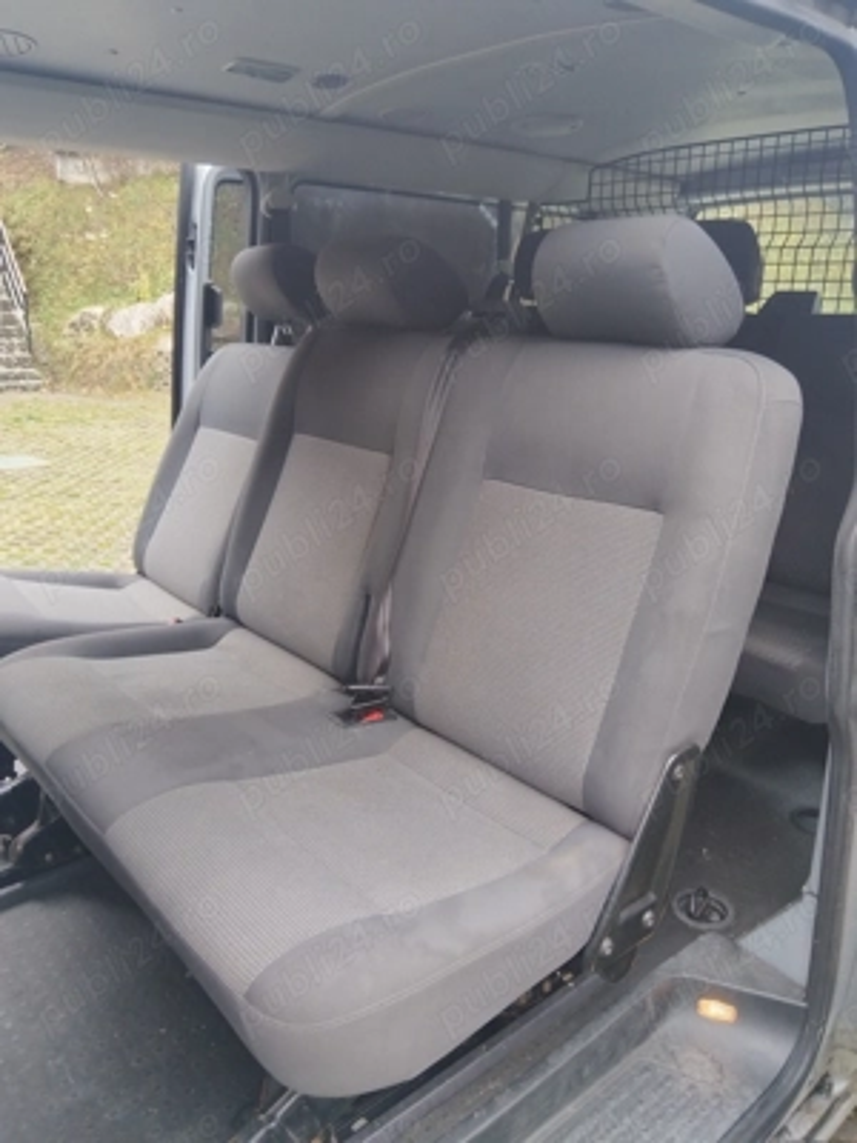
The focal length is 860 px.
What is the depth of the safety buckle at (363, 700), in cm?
130.1
